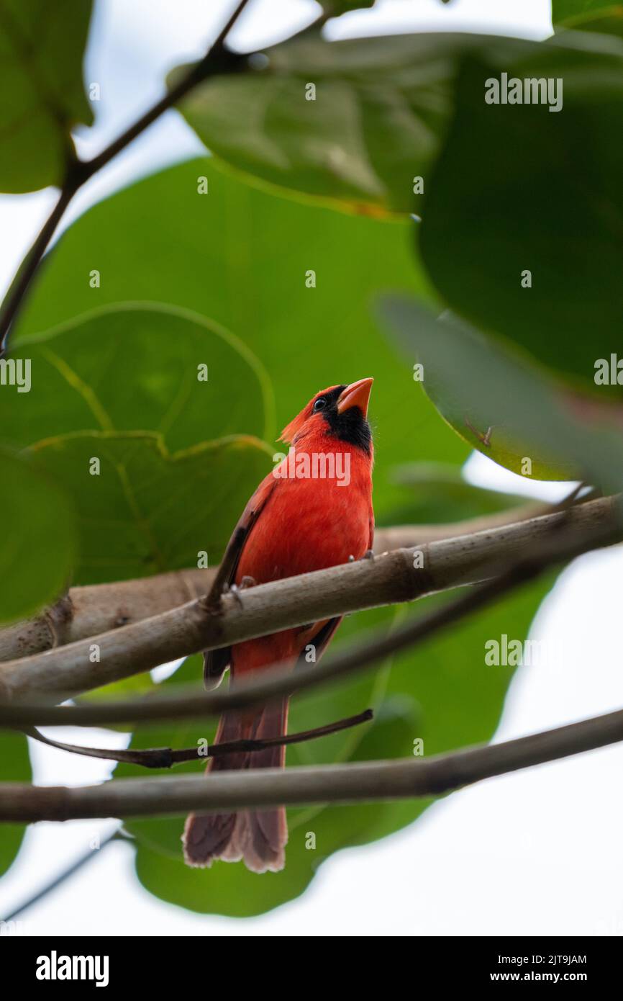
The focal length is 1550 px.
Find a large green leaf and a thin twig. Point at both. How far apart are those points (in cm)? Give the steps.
Large green leaf: at (257, 292), depth ≈ 75.5 cm
Thin twig: at (200, 751), depth ≈ 54.1 cm
Gap in the image plane ≈ 19.0 cm
Depth gap = 75.5 − 54.1 = 21.4 cm
Distance = √(gap in the image plane² + depth gap²) = √(19.0² + 21.4²) = 28.6 cm
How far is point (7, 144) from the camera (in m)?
0.567
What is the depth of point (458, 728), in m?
0.827
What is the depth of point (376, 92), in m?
0.541
